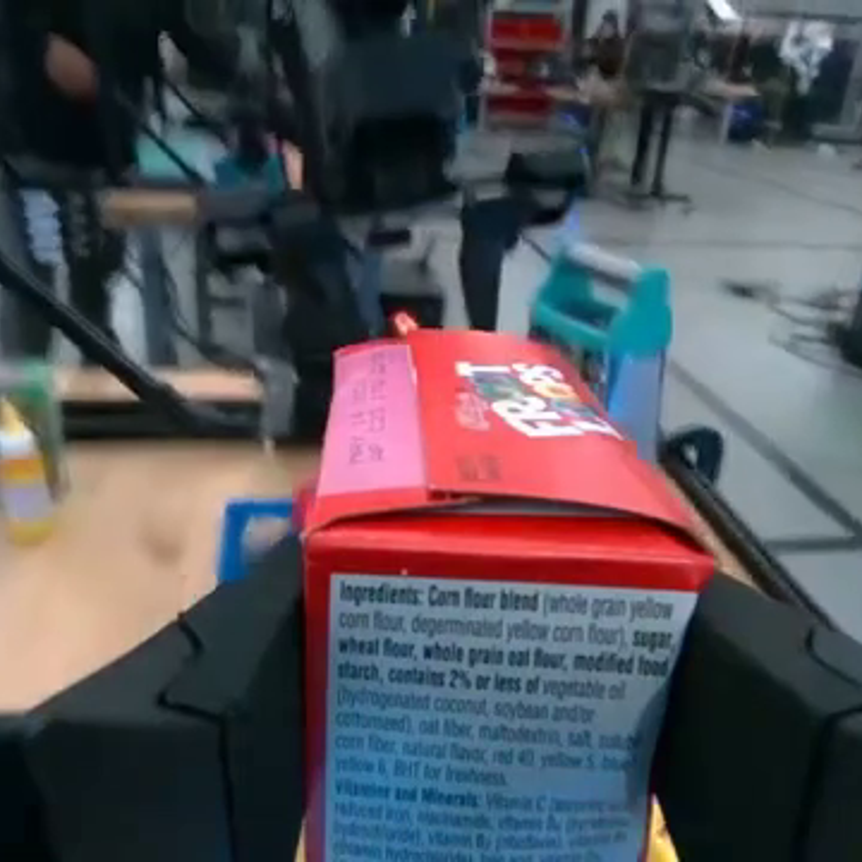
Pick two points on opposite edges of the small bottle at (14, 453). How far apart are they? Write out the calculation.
Real size ≈ 12.3 cm
Edges: (1, 400), (37, 542)
Size in pixels = sqrt((37 - 1)^2 + (542 - 400)^2) = 146 px
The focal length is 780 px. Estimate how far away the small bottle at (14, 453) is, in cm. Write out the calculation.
Depth = focal length * real size / size in pixels = 780 * 12.3 / 146 = 65.7 cm
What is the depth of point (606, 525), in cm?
8.3
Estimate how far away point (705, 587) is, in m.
0.081
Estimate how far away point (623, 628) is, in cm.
8.1
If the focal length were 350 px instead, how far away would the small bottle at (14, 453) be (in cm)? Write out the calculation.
Depth = focal length * real size / size in pixels = 350 * 12.3 / 146 = 29.5 cm
